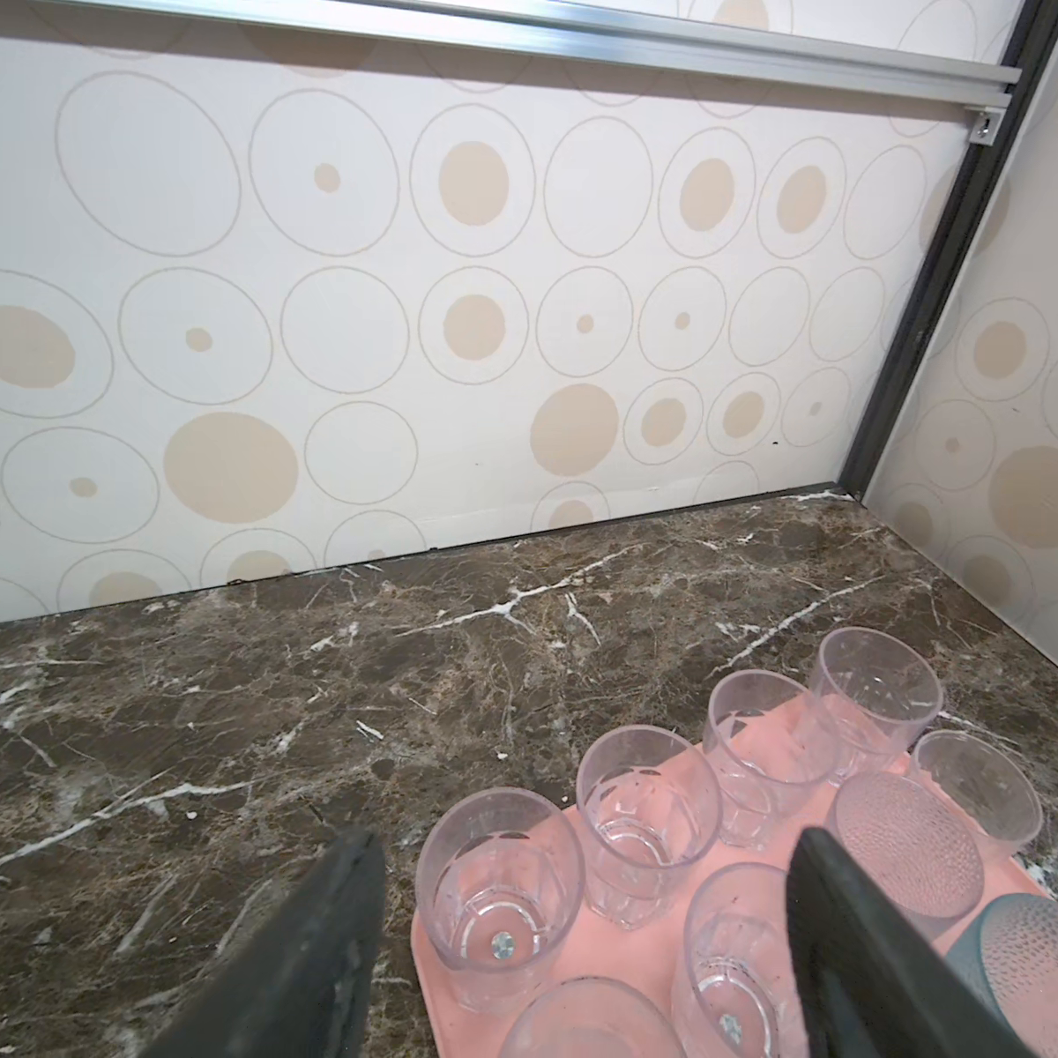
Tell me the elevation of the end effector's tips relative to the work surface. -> 0.301 metres
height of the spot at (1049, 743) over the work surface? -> 0.000 metres
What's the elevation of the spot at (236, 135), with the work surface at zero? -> 0.341 metres
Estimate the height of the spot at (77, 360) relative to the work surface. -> 0.195 metres
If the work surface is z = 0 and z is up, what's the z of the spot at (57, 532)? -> 0.057 metres
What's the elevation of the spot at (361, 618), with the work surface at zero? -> 0.000 metres
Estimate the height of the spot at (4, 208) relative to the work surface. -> 0.294 metres
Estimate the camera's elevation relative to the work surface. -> 0.398 metres
